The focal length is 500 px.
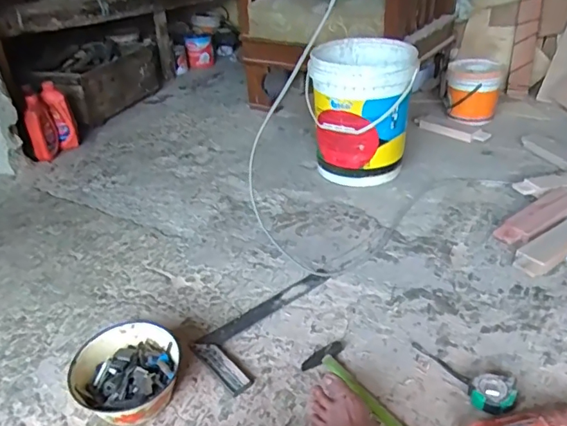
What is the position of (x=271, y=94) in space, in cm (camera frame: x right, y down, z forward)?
(-5.1, -50.5, 214.7)

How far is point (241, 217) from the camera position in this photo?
1428 mm

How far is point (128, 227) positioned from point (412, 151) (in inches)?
37.17

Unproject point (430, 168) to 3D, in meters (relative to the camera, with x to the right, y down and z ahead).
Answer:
(0.461, -0.138, 1.584)

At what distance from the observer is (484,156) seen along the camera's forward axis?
5.377 ft

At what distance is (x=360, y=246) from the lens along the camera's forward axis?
49.40 inches

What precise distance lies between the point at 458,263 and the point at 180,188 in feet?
2.803

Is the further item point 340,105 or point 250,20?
point 250,20

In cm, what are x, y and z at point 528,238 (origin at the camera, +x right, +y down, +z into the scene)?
(59.3, 6.2, 122.3)

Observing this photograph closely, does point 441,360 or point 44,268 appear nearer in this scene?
point 441,360

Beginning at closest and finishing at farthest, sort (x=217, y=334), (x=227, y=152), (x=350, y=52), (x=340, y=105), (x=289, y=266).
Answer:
(x=217, y=334)
(x=289, y=266)
(x=340, y=105)
(x=350, y=52)
(x=227, y=152)

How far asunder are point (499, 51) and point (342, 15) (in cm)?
77.8

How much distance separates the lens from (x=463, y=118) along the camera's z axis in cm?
186.6

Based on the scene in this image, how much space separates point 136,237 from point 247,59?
3.561ft

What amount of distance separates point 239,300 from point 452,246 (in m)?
0.541

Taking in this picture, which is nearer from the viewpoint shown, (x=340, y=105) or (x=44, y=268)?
(x=44, y=268)

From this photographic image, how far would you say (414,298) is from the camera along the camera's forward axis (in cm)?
107.9

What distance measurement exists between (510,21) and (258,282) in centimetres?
172.4

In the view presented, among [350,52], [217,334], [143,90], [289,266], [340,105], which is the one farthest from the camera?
[143,90]

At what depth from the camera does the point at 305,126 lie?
195.4 cm

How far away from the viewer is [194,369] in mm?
949

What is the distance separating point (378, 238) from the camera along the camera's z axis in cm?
128.4

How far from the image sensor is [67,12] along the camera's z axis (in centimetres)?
211.1
